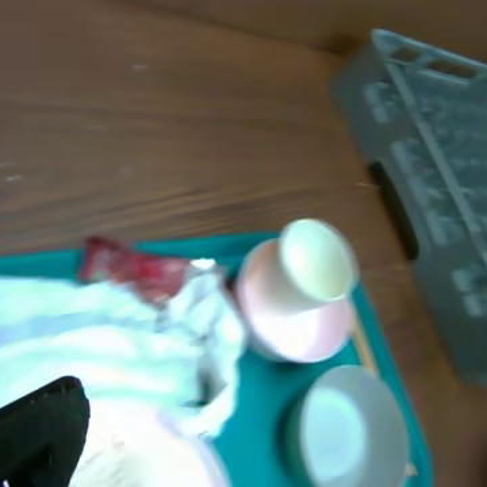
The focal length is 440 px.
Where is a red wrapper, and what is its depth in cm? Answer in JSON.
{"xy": [112, 263], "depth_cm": 33.9}
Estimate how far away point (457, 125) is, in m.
0.741
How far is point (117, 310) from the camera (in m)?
0.340
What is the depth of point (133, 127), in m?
0.440
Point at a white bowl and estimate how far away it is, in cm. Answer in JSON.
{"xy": [346, 434], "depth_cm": 42.5}
